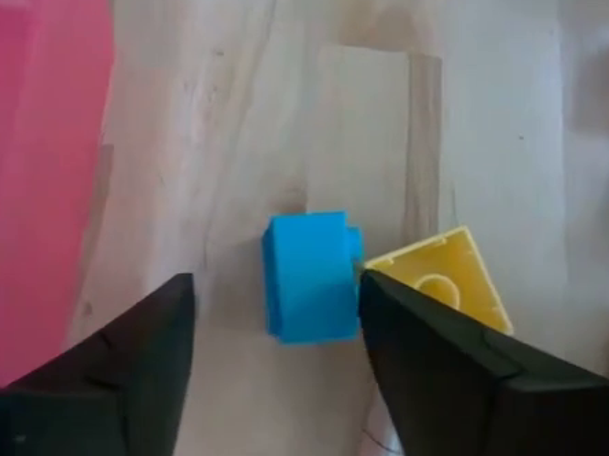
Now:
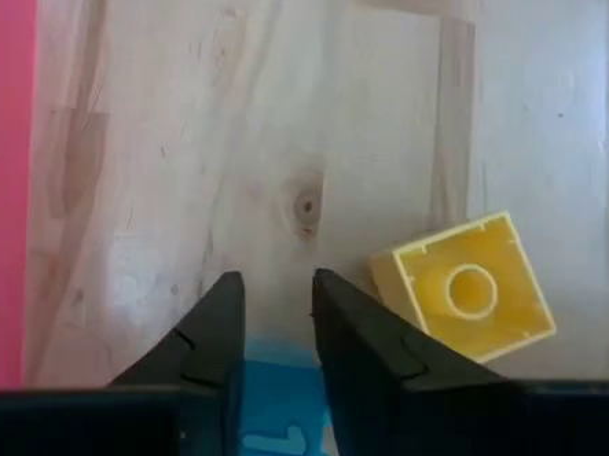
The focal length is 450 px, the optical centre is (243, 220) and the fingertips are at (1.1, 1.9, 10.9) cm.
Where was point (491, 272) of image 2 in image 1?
[453, 280]
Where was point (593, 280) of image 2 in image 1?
[554, 287]
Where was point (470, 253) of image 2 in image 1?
[434, 264]
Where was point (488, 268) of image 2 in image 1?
[450, 277]
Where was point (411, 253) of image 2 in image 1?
[381, 264]
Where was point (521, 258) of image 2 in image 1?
[480, 268]
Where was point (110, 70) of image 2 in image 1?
[111, 107]
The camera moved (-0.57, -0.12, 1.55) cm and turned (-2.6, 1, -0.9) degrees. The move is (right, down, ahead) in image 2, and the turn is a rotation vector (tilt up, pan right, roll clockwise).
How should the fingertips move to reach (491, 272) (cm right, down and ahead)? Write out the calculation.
Match in image 1: (453, 280)
Lens distortion: small
Without the rotation = (453, 280) rotated by (2.6, -1, 0.9) degrees = (442, 262)
Parallax in x = 442 - 491 = -49 px
Pixels from centre = 442 - 243 = 199 px
Depth = (focal length * move right - pixels from centre * move ahead) / parallax = (450 * (-0.57) - 199 * 1.55) / (-49) = (-256.5 - 308.45) / (-49) = -564.95 / (-49) = 11.5 cm
Right of the camera = (x - centre x) * depth / focal length = (491 - 243) * 11.5 / 450 = 6.3 cm
Down from the camera = (y - centre y) * depth / focal length = (272 - 220) * 11.5 / 450 = 1.3 cm
Offset = (right, down, depth) - fingertips = (6.3, 1.3, 11.5) - (1.1, 1.9, 10.9) = (5.2, -0.6, 0.6) cm
Between the fingers? no
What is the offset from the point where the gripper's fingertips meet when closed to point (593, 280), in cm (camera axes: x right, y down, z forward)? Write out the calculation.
Match in image 1: (554, 287)
Lens distortion: small
Without the rotation = (554, 287) rotated by (2.6, -1, 0.9) degrees = (540, 270)
Parallax in x = 540 - 593 = -53 px
Pixels from centre = 540 - 243 = 297 px
Depth = (focal length * move right - pixels from centre * move ahead) / parallax = (450 * (-0.57) - 297 * 1.55) / (-53) = (-256.5 - 460.35) / (-53) = -716.85 / (-53) = 13.5 cm
Right of the camera = (x - centre x) * depth / focal length = (593 - 243) * 13.5 / 450 = 10.5 cm
Down from the camera = (y - centre y) * depth / focal length = (280 - 220) * 13.5 / 450 = 1.8 cm
Offset = (right, down, depth) - fingertips = (10.5, 1.8, 13.5) - (1.1, 1.9, 10.9) = (9.4, -0.1, 2.6) cm
Between the fingers? no
